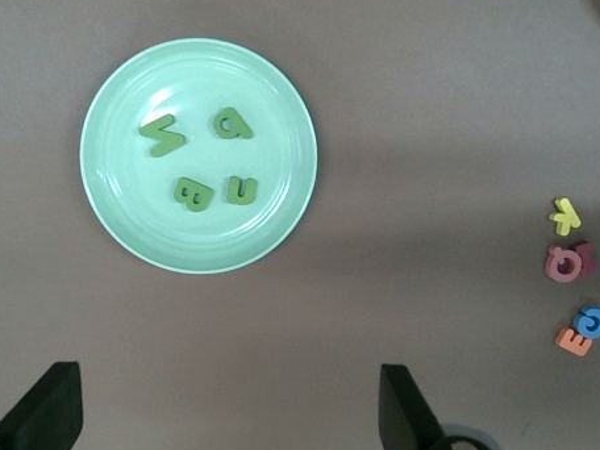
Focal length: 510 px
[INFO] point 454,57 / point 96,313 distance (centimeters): 40
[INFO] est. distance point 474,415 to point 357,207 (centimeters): 26
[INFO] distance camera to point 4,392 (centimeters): 47
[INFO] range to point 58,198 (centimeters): 44
